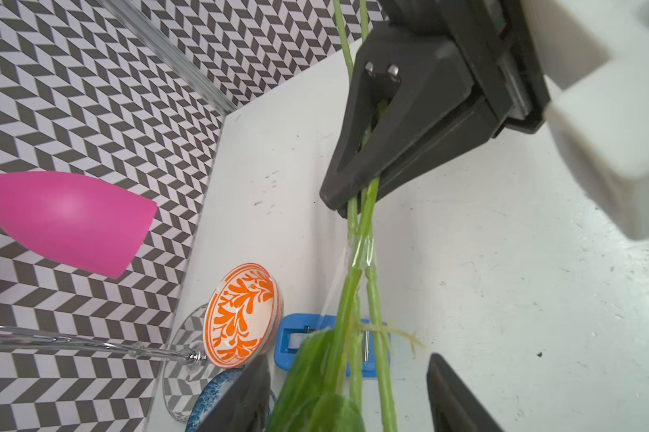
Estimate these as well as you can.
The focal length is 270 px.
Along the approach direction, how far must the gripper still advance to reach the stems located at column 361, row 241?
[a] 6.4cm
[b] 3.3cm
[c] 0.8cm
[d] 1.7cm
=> b
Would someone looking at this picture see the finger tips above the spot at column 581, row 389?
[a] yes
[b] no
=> a
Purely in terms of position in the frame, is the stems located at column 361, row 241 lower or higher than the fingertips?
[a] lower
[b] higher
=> b
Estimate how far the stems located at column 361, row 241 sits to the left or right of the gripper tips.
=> 1.0cm right
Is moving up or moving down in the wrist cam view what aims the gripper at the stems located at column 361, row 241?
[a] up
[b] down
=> a
